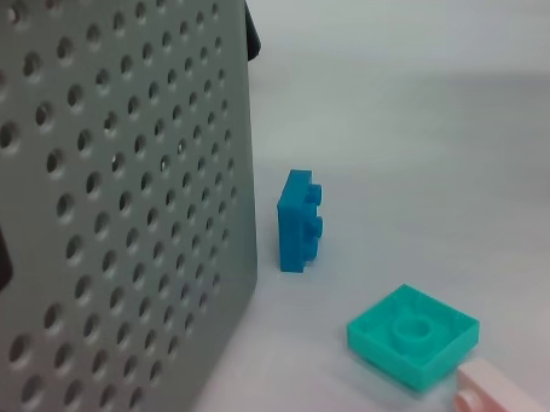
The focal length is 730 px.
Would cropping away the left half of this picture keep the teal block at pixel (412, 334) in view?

yes

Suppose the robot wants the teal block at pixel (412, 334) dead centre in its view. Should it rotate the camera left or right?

right

